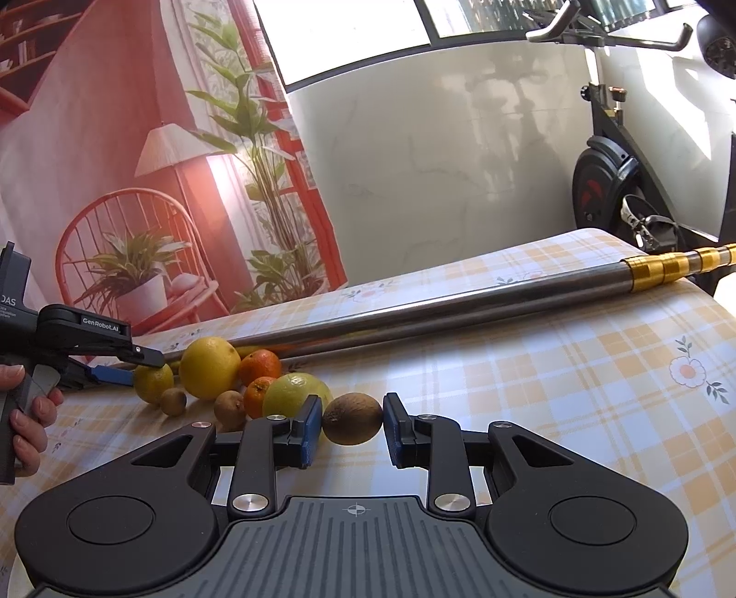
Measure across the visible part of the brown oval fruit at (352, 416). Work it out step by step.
True size: about 2.1 cm
Endpoints: (352, 393), (352, 445)
Size in pixels = 445 - 393 = 52 px
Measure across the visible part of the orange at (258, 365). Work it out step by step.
True size: about 3.7 cm
Endpoints: (238, 371), (279, 360)
Size in pixels = sqrt((279 - 238)^2 + (371 - 360)^2) = 42 px
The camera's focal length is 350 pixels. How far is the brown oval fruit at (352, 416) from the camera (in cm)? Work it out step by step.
Depth = focal length * true size / size in pixels = 350 * 2.1 / 52 = 14.1 cm
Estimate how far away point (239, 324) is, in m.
0.458
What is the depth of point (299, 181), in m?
1.103
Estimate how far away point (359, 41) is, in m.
1.090
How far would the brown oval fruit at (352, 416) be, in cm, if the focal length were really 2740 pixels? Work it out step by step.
Depth = focal length * true size / size in pixels = 2740 * 2.1 / 52 = 110.7 cm
